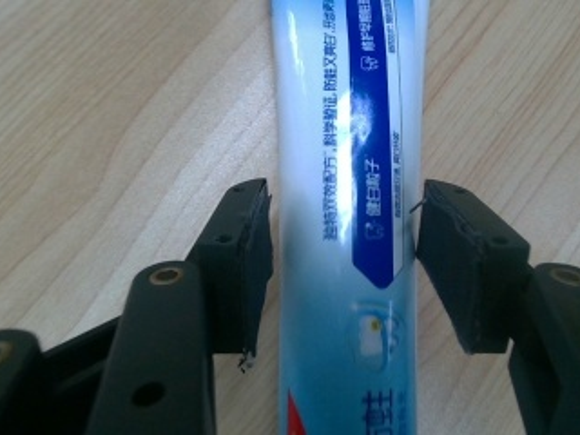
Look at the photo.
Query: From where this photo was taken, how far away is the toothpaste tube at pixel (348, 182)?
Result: 96 millimeters
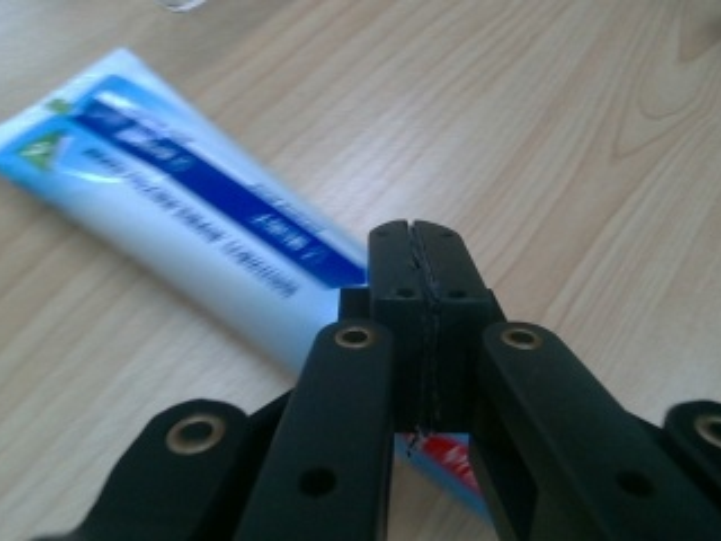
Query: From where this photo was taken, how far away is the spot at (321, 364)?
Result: 71 millimeters
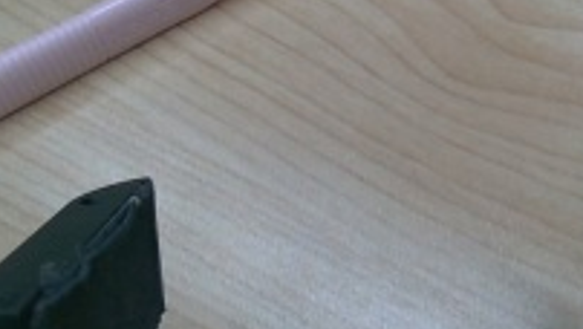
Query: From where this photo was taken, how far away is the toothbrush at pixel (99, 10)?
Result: 149 millimeters
